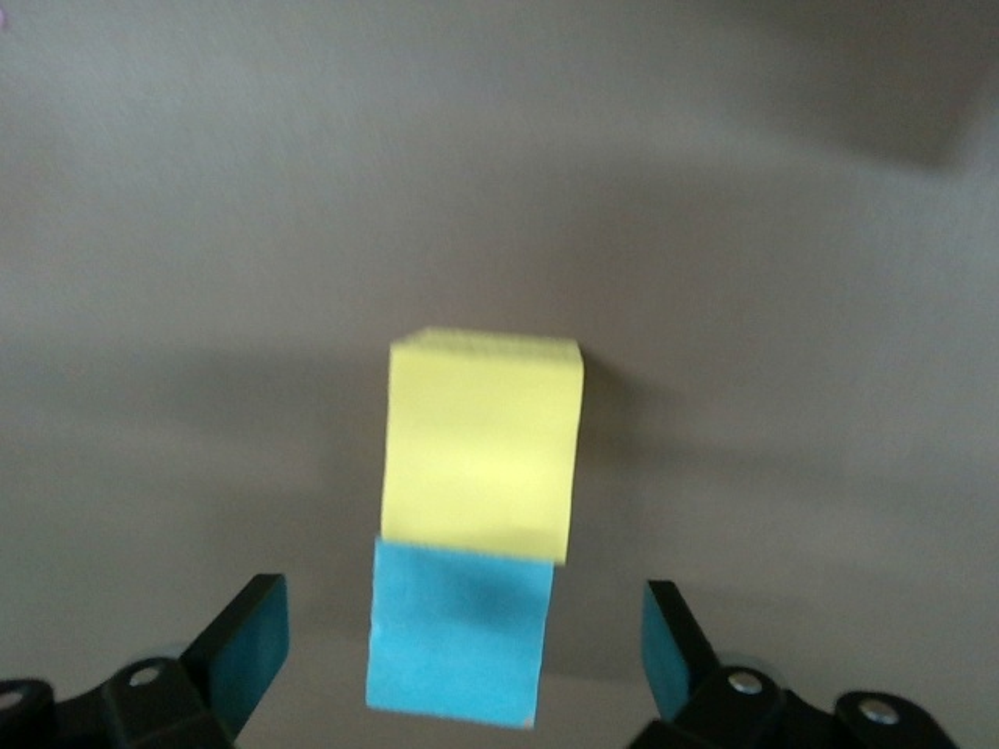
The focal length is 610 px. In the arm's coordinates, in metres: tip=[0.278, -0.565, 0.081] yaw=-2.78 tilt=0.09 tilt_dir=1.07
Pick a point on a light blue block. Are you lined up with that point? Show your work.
Light blue block: pixel (456, 632)
Spot straight below the gripper: (475, 576)
Offset right in the image ~ -0.006 m
Offset up in the image ~ -0.017 m
Image right, in the arm's axes = (cos(yaw), sin(yaw)) = (cos(-2.78), sin(-2.78)) = (-0.935, -0.354)
Image up, in the arm's axes = (-sin(yaw), cos(yaw)) = (0.354, -0.935)
Move = offset right * image right + offset up * image up = -0.006 * (-0.935, -0.354) + (-0.017) * (0.354, -0.935) = (0.000, 0.018) m
New position = tip + move = (0.278, -0.565) + (0.000, 0.018) = (0.278, -0.547) m
Length of the move = sqrt(0.000**2 + 0.018**2) = 0.018 m
Lined up (within 0.02 m)? 0.018 < 0.02, so yes
